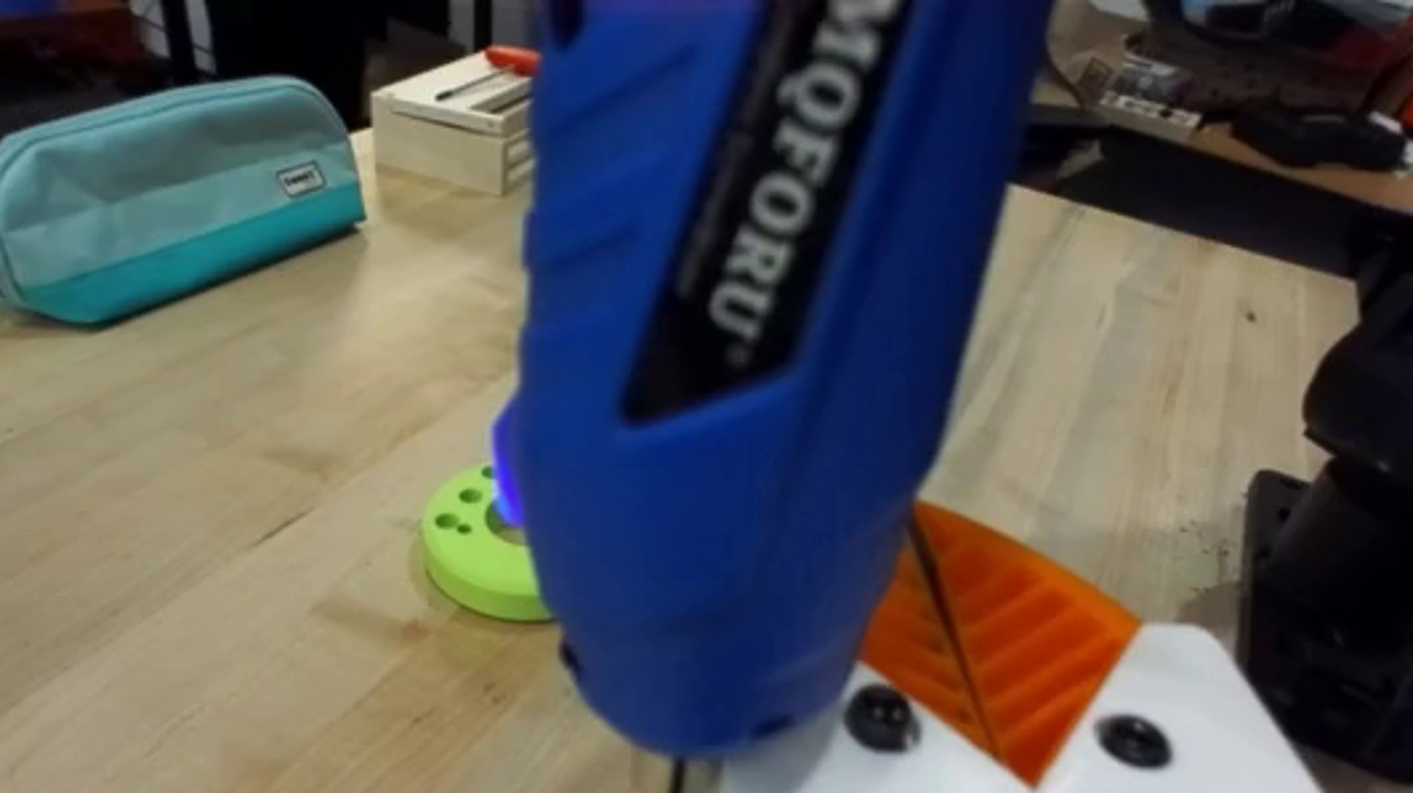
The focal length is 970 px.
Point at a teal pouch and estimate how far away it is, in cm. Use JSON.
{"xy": [158, 184], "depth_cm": 52.9}
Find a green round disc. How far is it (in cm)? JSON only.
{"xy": [474, 544], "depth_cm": 39.2}
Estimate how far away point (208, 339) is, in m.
0.52
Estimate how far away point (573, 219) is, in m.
0.09
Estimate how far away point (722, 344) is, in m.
0.09
